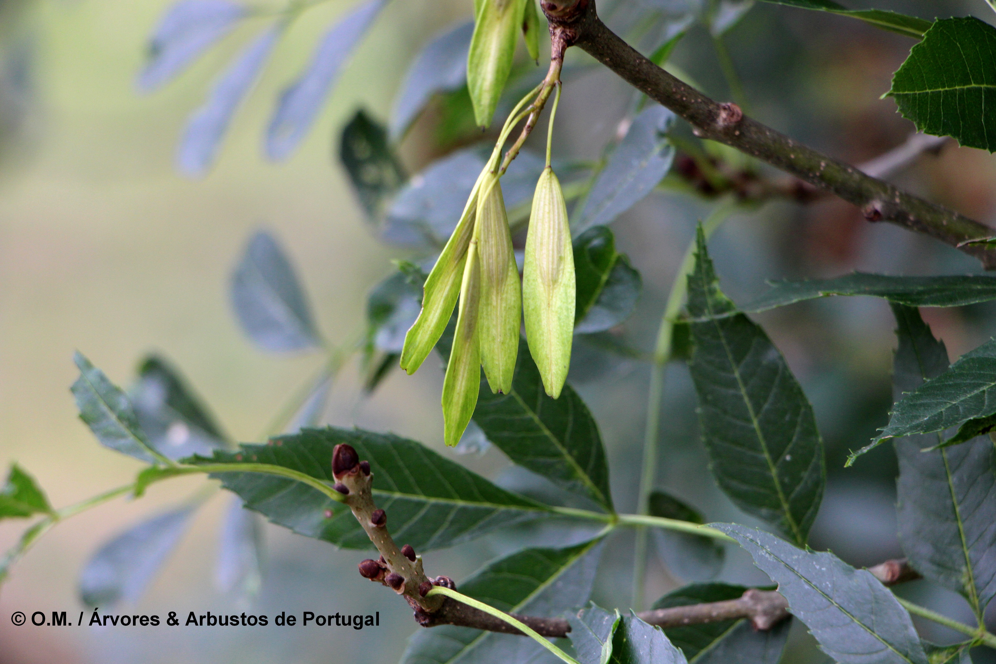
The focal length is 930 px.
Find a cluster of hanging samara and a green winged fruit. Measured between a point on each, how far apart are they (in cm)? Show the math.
Cluster of hanging samara: pixel (497, 295), depth ~ 14.0 cm
Green winged fruit: pixel (550, 284), depth ~ 13.7 cm
Gap across the image ~ 0.8 cm
Depth gap = 14.0 - 13.7 = 0.3 cm
Distance = sqrt(gap across the image**2 + depth gap**2) = sqrt(0.8**2 + 0.3**2) = 0.9 cm
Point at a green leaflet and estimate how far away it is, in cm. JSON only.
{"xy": [397, 490], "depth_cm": 17.9}
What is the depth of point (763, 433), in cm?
17.8
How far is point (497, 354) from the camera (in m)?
0.140
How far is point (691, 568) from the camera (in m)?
0.233
